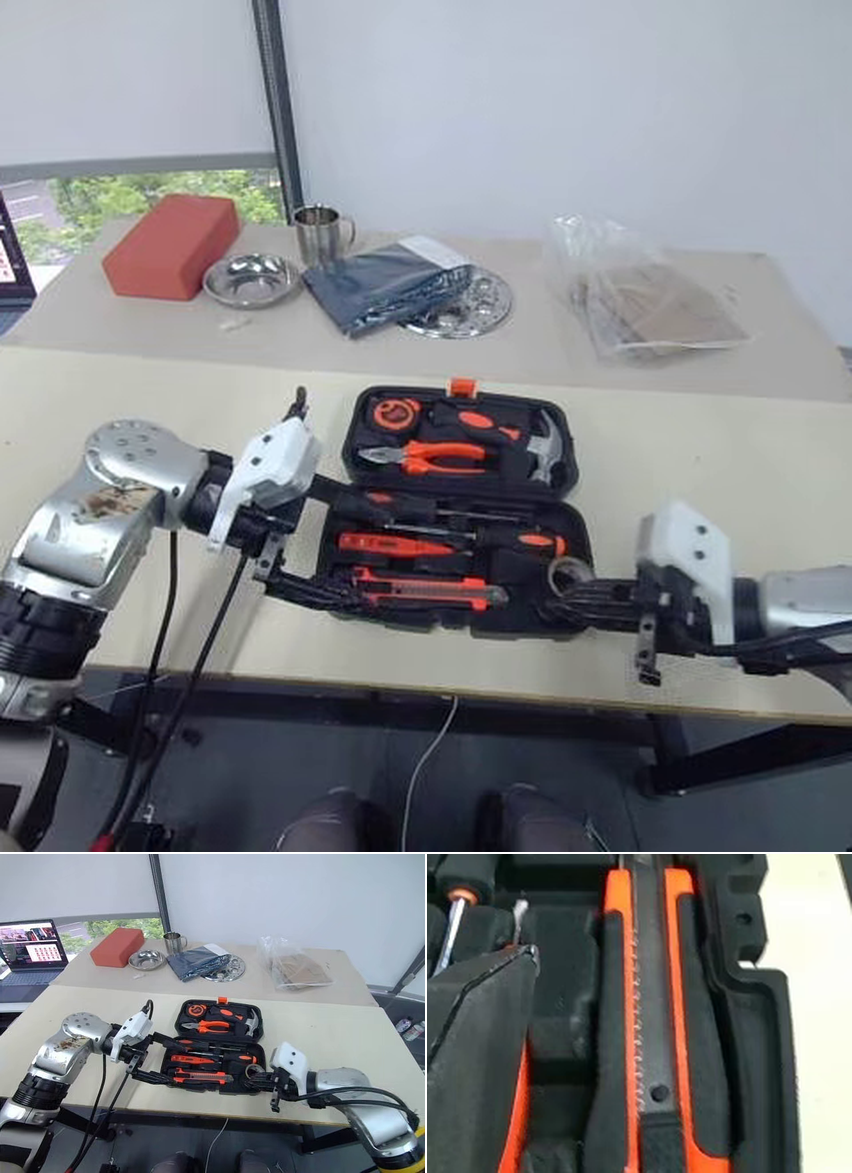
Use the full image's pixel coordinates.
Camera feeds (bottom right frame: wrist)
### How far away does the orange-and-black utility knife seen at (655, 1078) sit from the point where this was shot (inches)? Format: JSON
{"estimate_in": 6.8}

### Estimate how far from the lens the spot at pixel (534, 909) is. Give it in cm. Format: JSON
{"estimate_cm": 19.8}

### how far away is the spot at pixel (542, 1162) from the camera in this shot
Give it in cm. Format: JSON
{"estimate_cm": 16.4}

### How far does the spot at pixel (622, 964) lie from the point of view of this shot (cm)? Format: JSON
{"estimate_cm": 19.2}

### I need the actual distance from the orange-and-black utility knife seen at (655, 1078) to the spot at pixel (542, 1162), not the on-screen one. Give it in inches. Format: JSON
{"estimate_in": 1.4}

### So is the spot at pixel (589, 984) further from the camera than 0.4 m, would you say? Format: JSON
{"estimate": false}

